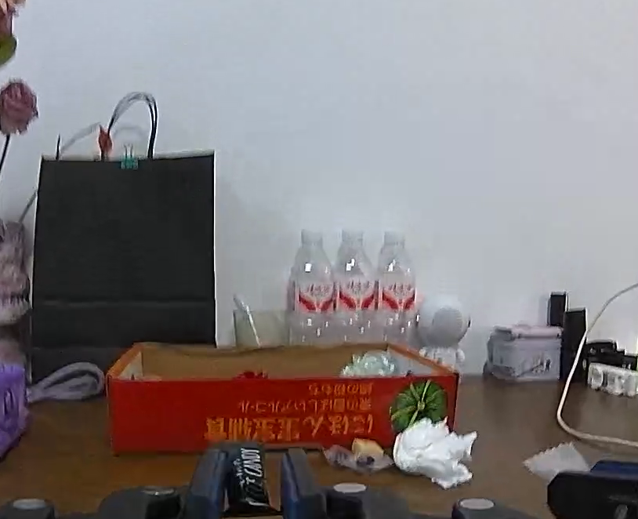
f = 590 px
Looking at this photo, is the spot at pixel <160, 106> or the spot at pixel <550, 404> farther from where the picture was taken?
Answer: spot at pixel <160, 106>
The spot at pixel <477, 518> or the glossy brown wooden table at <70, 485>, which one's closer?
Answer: spot at pixel <477, 518>
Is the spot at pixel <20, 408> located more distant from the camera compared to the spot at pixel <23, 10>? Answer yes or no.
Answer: No.
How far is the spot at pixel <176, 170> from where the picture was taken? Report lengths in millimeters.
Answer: 763
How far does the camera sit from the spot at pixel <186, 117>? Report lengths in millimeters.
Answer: 866
